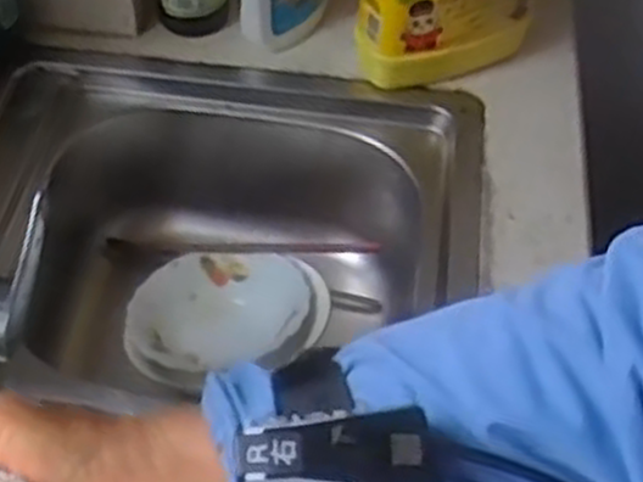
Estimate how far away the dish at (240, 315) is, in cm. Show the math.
Opposite edges: (124, 352), (323, 279)
Real size ≈ 17.8 cm
Size in pixels = √((323 − 124)² + (352 − 279)²) = 212 px
Focal length ≈ 960 px
Depth = focal length × real size / size in pixels = 960 × 17.8 / 212 = 80.6 cm
